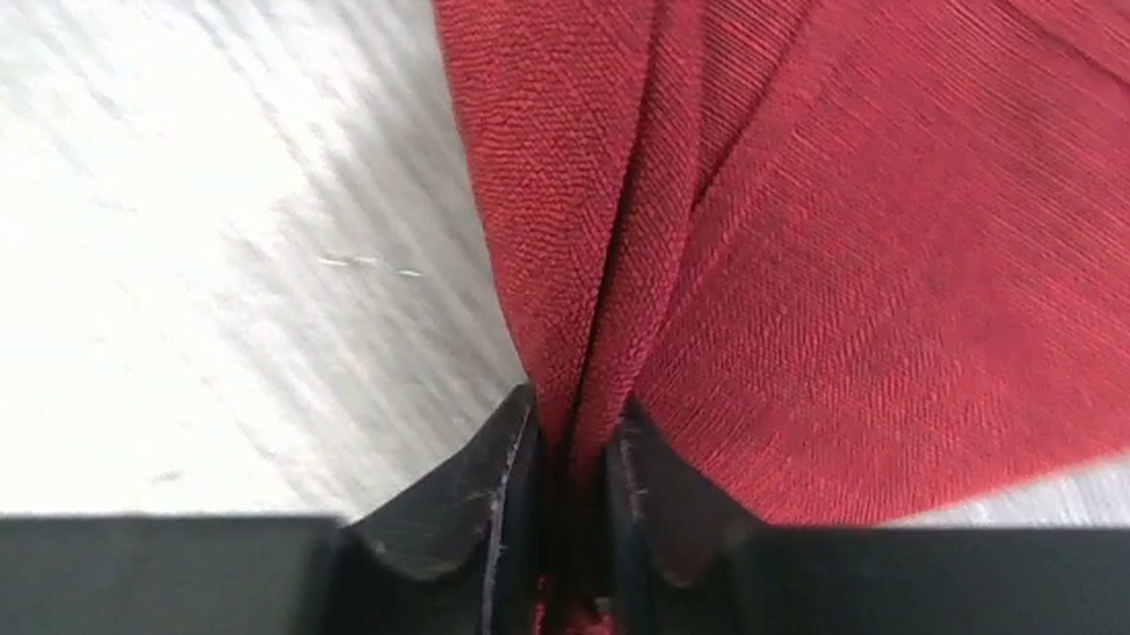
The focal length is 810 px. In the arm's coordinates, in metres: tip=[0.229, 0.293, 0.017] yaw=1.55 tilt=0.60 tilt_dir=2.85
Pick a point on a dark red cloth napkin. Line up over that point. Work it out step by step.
Dark red cloth napkin: pixel (849, 109)
Where the gripper would land: (569, 406)
Offset right in the image ≈ 0.049 m
Offset up in the image ≈ 0.053 m
Image right, in the arm's axes = (cos(yaw), sin(yaw)) = (cos(1.55), sin(1.55)) = (0.021, 1.000)
Image up, in the arm's axes = (-sin(yaw), cos(yaw)) = (-1.000, 0.021)
Move = offset right × image right + offset up × image up = 0.049 × (0.021, 1.000) + 0.053 × (-1.000, 0.021) = (-0.052, 0.050) m
Goal = tip + move = (0.229, 0.293) + (-0.052, 0.050) = (0.177, 0.343) m
Length of the move = √((-0.052)² + 0.050²) = 0.072 m
Lined up already (within 0.02 m)? 0.072 ≥ 0.02, so no
